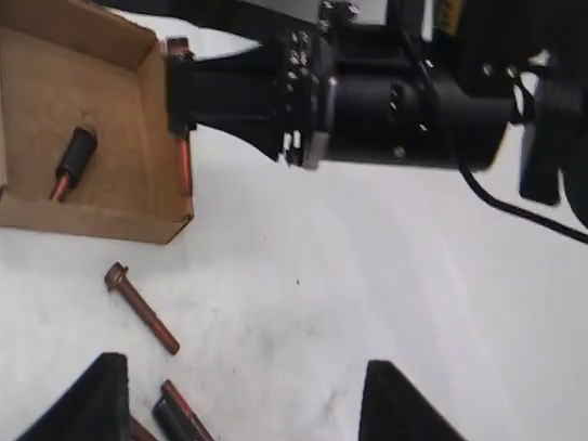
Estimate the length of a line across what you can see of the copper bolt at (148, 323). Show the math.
Actual size ~ 6.5 cm
Endpoints: (111, 269), (170, 354)
Size in the image = sqrt((170 - 111)**2 + (354 - 269)**2) = 103 px
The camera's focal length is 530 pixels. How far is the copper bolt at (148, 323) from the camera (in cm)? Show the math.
Distance from the camera = focal length * actual size / size in the image = 530 * 6.5 / 103 = 33.4 cm
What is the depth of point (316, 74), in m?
0.235
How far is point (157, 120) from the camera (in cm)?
40.5
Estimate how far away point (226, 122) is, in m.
0.262
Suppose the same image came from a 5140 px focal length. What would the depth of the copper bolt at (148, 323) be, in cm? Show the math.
Distance from the camera = focal length * actual size / size in the image = 5140 * 6.5 / 103 = 324.4 cm
